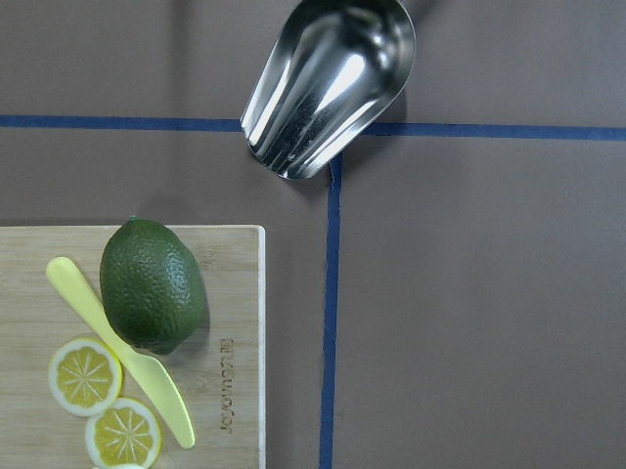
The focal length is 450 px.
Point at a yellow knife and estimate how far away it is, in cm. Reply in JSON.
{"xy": [157, 384], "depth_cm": 34.1}
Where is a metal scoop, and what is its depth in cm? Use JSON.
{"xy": [327, 89], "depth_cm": 33.7}
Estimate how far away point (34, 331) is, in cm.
34.9
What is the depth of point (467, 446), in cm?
34.8
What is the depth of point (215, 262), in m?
0.34
